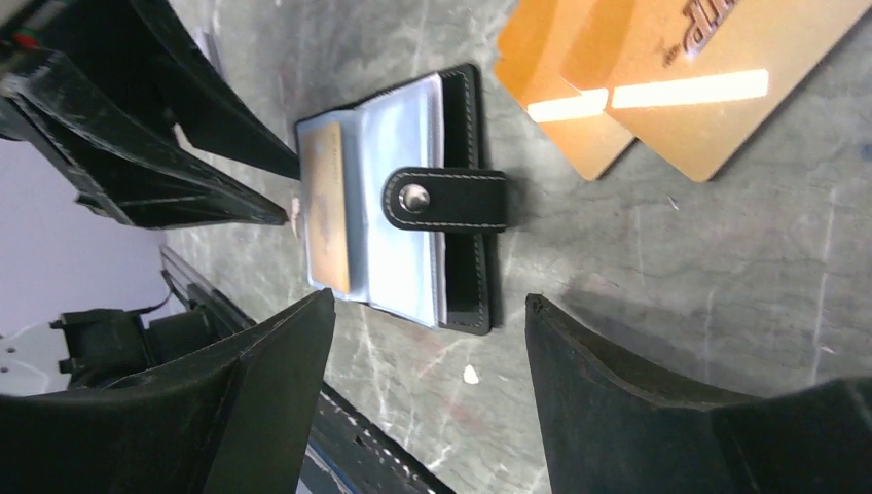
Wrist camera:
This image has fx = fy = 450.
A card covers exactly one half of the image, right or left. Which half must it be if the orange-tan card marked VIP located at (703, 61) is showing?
left
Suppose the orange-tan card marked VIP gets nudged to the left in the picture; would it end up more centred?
yes
